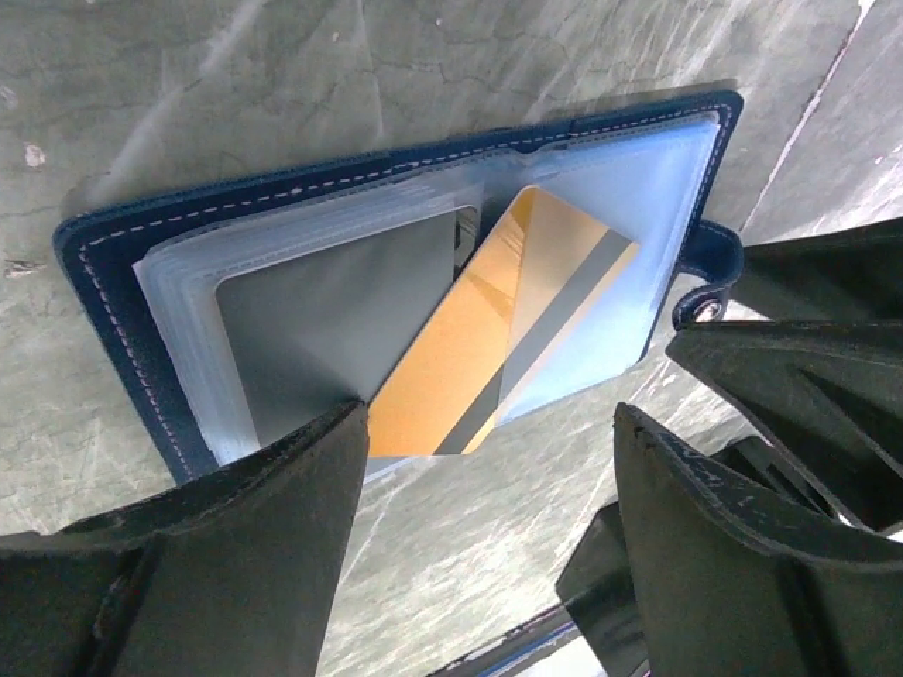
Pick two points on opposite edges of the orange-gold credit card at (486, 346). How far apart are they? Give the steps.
Real size ~ 8.4 cm
Edge pixels: (406, 455), (584, 213)
Size in the image = sqrt((584 - 406)**2 + (455 - 213)**2) = 300 px
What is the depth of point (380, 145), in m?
0.119
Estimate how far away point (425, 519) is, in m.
0.241
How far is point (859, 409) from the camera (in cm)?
16.3
